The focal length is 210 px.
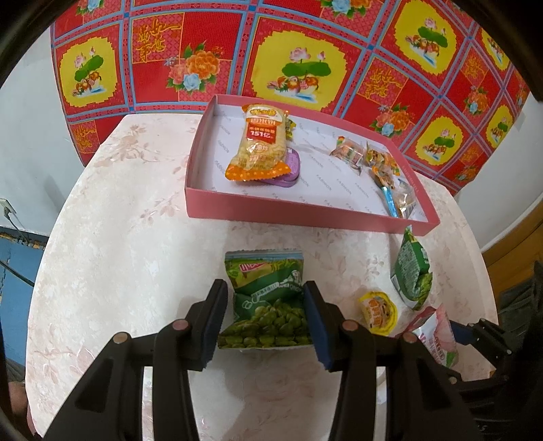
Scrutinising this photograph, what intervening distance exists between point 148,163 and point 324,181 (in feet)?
0.60

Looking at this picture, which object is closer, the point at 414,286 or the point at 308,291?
the point at 308,291

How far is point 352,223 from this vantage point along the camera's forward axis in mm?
169

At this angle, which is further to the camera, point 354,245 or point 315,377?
point 354,245

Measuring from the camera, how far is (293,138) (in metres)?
0.24

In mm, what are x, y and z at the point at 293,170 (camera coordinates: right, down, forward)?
(27, -56, 181)

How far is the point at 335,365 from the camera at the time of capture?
0.06 meters

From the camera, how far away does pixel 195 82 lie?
20.1 cm

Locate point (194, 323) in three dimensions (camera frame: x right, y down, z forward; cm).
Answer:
(-2.9, 3.9, 8.0)

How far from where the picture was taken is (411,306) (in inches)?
5.74

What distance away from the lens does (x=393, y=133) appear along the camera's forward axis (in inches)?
10.39

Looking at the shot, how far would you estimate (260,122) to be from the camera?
0.17 metres

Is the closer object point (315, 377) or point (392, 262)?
point (315, 377)

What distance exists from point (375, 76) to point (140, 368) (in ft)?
1.16

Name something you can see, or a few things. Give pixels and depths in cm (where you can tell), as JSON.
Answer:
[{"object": "orange cracker pack", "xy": [259, 145], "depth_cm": 16.0}, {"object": "purple tin", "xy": [293, 169], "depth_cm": 18.2}, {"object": "yellow wrapper", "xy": [288, 125]}, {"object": "pink jelly pouch", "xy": [437, 335]}]

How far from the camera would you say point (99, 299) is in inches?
4.05

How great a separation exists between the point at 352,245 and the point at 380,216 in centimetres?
3.7

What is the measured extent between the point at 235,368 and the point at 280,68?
0.974 ft
